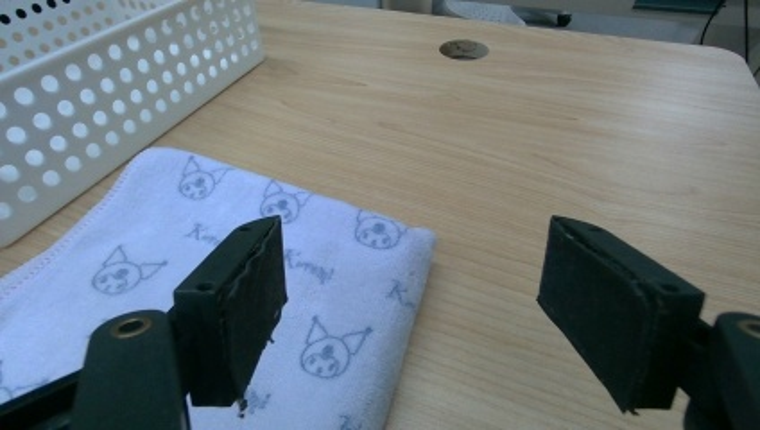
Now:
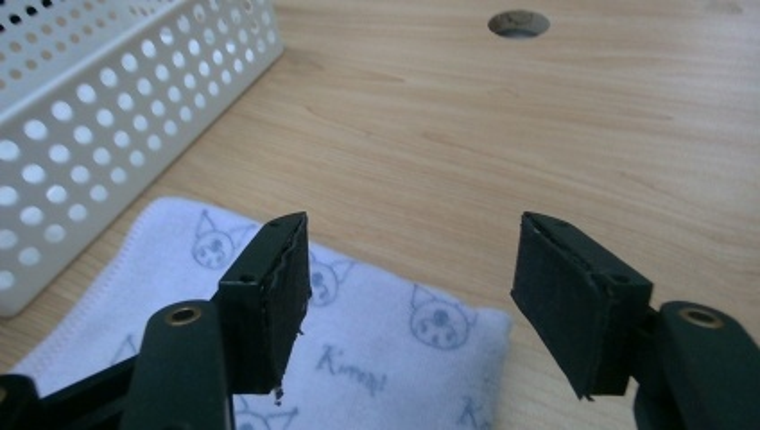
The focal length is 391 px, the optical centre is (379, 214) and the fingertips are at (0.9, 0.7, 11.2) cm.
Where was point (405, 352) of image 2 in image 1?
[350, 251]
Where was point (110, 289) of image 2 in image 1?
[104, 211]
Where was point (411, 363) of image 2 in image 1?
[354, 258]
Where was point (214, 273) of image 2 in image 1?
[195, 202]
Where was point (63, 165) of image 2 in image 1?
[67, 121]
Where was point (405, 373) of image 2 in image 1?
[349, 265]
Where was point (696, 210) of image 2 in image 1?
[587, 180]
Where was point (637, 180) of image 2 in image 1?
[545, 159]
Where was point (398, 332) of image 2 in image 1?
[345, 238]
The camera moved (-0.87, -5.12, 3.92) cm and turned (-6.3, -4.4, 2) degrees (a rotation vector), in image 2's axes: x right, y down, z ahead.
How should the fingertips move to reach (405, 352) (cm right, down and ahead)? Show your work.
Same point in image 1: (350, 251)
Lens distortion: small
Corrected for the turn = (350, 251) rotated by (6.3, 4.4, -2) degrees = (381, 208)
Disparity in y = 208 − 352 = -144 px
Pixels from centre = 208 − 214 = -6 px
Depth = (focal length × move down − pixels from centre × move ahead) / disparity = (391 × (-5.12) − (-6) × 3.92) / (-144) = (-2001.92 − (-23.52)) / (-144) = -1978.4 / (-144) = 13.7 cm
Right of the camera = (x − centre x) × depth / focal length = (405 − 379) × 13.7 / 391 = 0.9 cm
Down from the camera = (y − centre y) × depth / focal length = (352 − 214) × 13.7 / 391 = 4.8 cm
From the fingertips = (right, down, depth) − fingertips = (0.9, 4.8, 13.7) − (0.9, 0.7, 11.2) = (0.0, 4.1, 2.5) cm
Between the fingers? no
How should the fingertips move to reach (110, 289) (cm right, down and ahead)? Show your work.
Same point in image 1: (104, 211)
Lens distortion: small
Corrected for the turn = (104, 211) rotated by (6.3, 4.4, -2) degrees = (145, 178)
Disparity in y = 178 − 289 = -111 px
Pixels from centre = 178 − 214 = -36 px
Depth = (focal length × move down − pixels from centre × move ahead) / disparity = (391 × (-5.12) − (-36) × 3.92) / (-111) = (-2001.92 − (-141.12)) / (-111) = -1860.8 / (-111) = 16.8 cm
Right of the camera ≈ -11.7 cm
Down from the camera ≈ 3.3 cm
From the fingertips = (right, down, depth) − fingertips = (-11.7, 3.3, 16.8) − (0.9, 0.7, 11.2) = (-12.6, 2.6, 5.6) cm
Between the fingers? no
